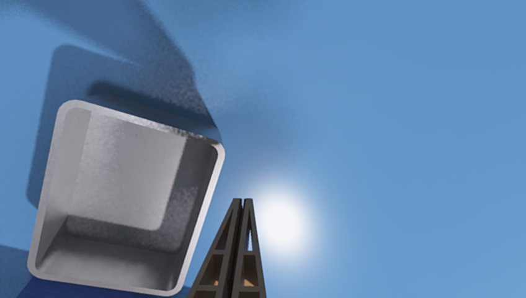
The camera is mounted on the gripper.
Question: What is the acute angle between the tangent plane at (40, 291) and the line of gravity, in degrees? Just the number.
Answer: 0

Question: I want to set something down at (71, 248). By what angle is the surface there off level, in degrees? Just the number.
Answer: 90

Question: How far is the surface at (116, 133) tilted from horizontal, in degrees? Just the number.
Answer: 0

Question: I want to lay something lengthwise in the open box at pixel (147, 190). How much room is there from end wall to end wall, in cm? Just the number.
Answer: 8.1

